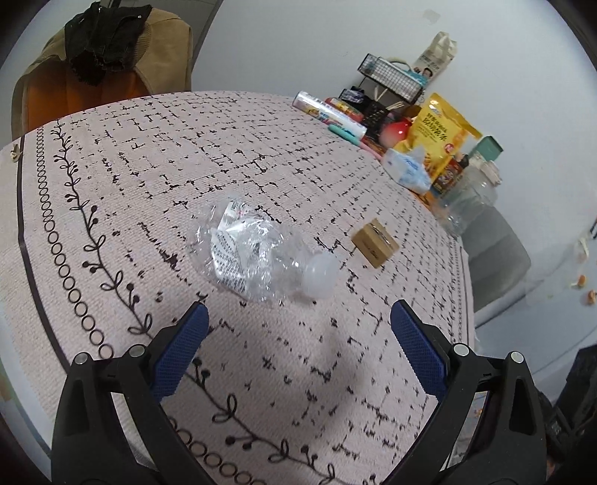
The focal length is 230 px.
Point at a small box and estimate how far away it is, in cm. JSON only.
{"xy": [374, 241], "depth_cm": 23.9}
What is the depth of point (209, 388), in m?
0.106
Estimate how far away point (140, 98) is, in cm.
25.4
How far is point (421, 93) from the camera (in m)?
0.639
